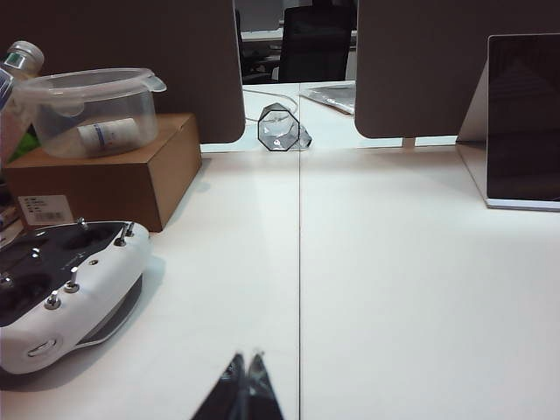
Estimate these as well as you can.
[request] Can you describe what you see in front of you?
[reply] I see a white desk with a white and black remote controller and a clear plastic container on a brown box at the left, a dark-screened device at the right, and dark panels and an office chair in the background.
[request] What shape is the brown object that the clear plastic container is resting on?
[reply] A rectangular box
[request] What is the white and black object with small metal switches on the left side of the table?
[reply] A remote controller
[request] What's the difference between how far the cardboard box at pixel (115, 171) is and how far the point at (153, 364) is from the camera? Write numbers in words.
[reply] fourteen centimetres
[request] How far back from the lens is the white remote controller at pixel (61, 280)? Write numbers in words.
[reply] thirty-one centimetres
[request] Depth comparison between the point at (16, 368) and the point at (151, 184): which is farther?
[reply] the point at (151, 184)
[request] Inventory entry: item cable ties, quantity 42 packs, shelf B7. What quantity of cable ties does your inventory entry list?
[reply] The entry lists 42 packs of cable ties.
